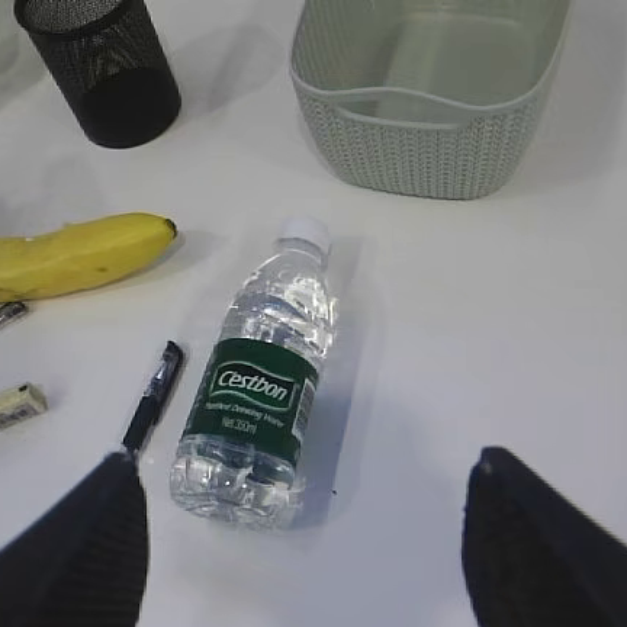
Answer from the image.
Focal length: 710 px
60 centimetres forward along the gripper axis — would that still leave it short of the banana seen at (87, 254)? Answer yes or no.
No

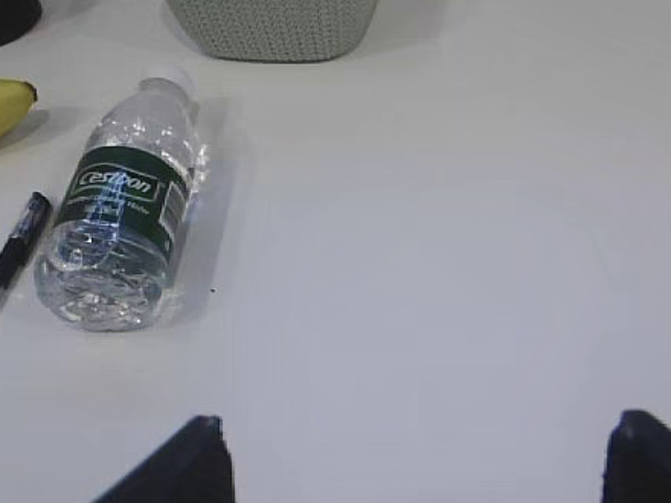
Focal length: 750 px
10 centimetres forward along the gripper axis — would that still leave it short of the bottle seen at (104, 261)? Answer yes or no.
Yes

